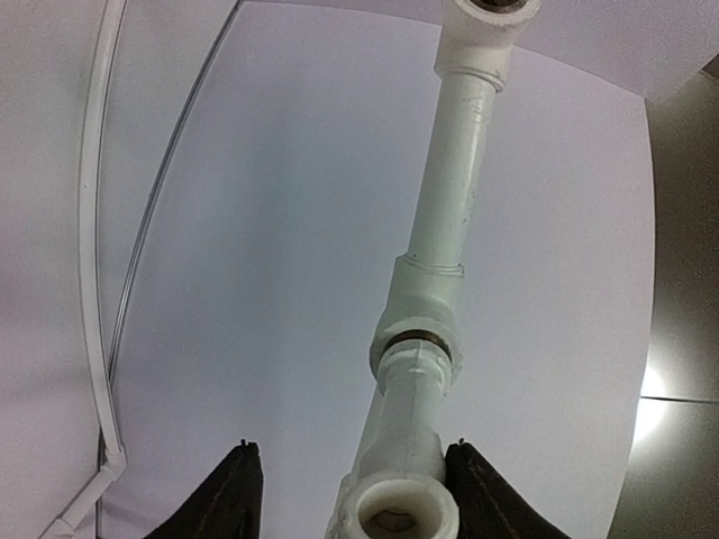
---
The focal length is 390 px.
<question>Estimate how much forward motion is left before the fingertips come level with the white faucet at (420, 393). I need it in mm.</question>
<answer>25 mm</answer>
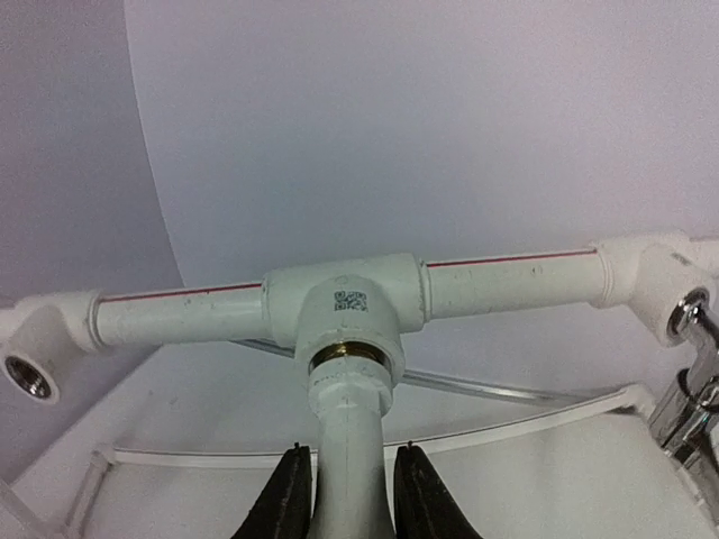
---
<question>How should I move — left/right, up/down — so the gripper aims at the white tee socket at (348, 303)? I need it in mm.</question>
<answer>left by 3 mm and up by 18 mm</answer>
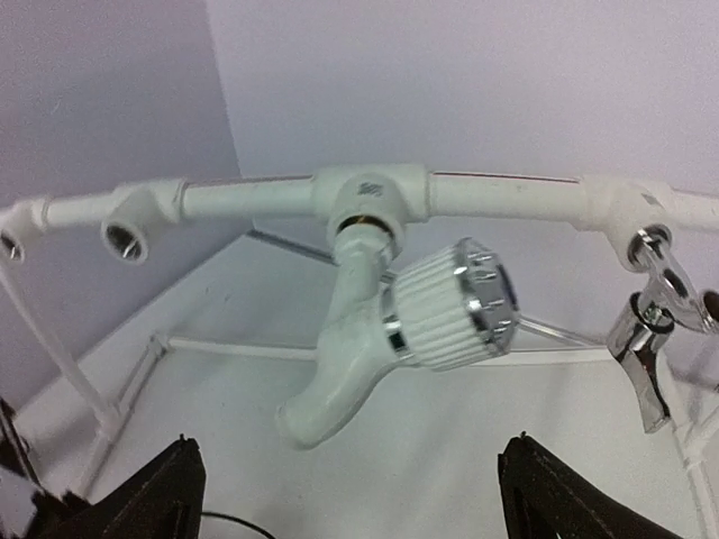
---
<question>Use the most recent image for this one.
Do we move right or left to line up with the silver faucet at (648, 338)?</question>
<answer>right</answer>
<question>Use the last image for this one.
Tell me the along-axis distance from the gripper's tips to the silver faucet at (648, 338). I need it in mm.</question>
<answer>64 mm</answer>
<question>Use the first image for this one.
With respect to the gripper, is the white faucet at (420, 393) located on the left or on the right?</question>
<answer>right</answer>
